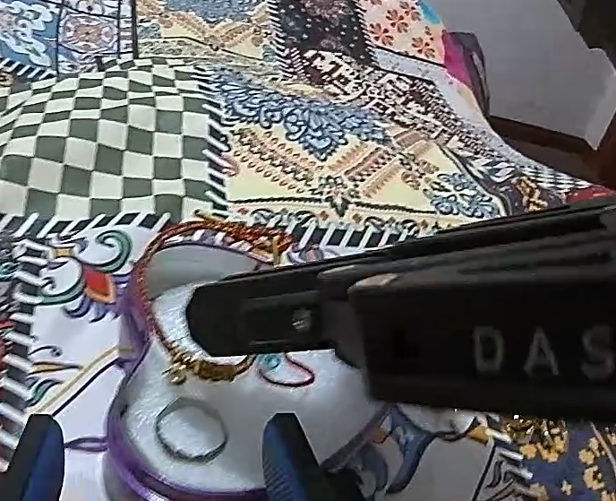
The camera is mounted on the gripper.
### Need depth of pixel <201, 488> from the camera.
13.3 cm.

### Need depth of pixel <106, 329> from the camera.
19.3 cm.

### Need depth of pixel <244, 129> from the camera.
29.4 cm.

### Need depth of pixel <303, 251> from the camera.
26.0 cm.

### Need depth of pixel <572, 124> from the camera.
214.1 cm.

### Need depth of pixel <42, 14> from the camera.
48.8 cm.

